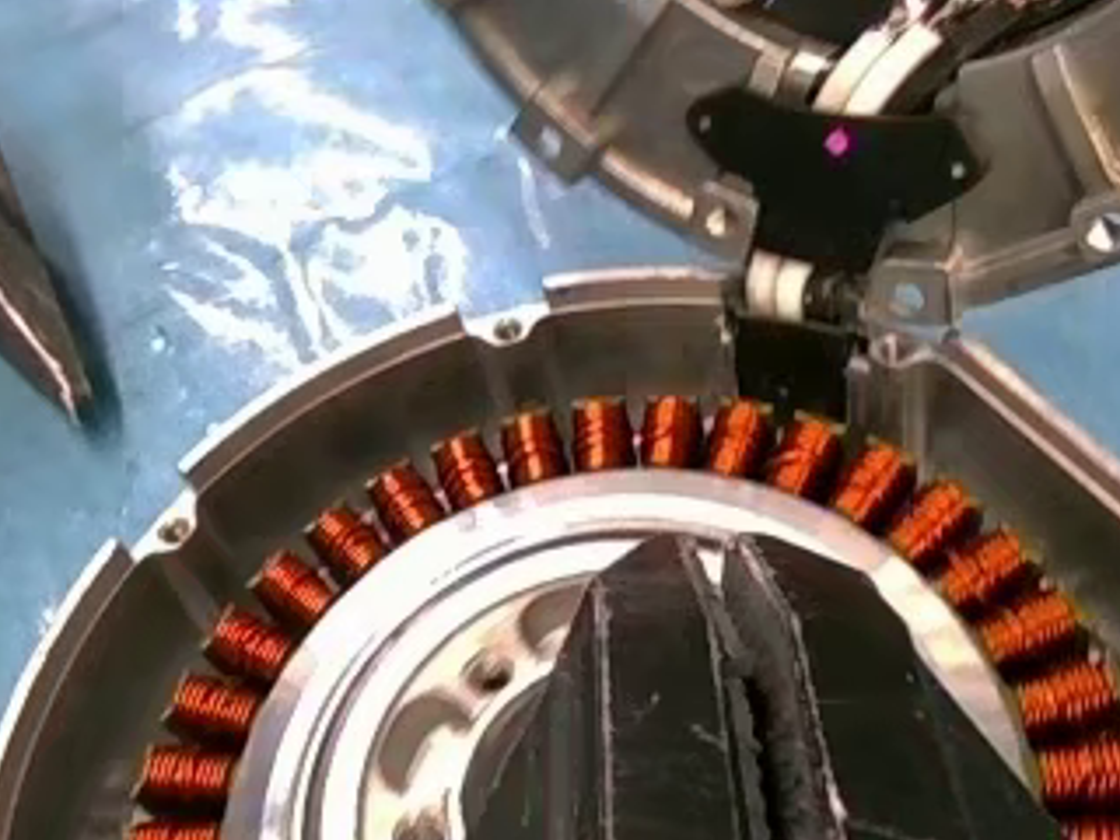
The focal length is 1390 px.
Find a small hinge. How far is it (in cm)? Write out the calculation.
Pixel: (824, 257)
Endpoints: (815, 278), (837, 115)
Span in the image = √((837 − 815)² + (278 − 115)²) = 164 px
Physical span ≈ 1.4 cm
Distance from the camera = focal length × physical span ÷ span in the image = 1390 × 1.4 ÷ 164 = 11.9 cm
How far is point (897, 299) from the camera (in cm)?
11.3
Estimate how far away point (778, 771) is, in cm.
7.0
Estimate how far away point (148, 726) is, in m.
0.12
